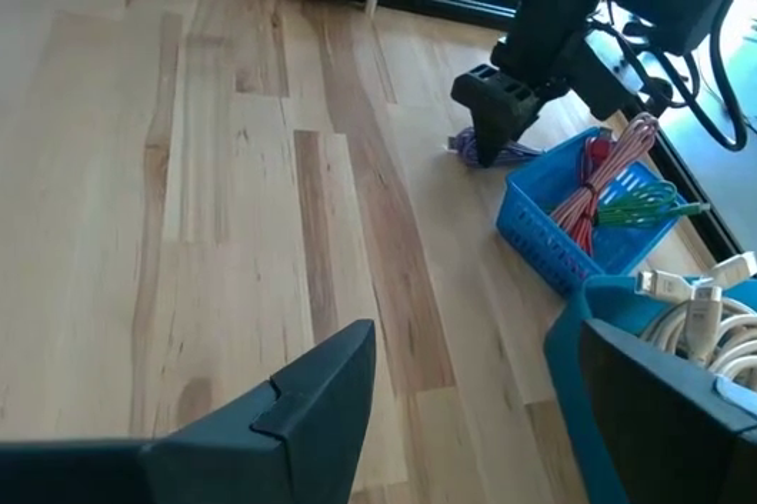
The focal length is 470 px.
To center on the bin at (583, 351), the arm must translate right.
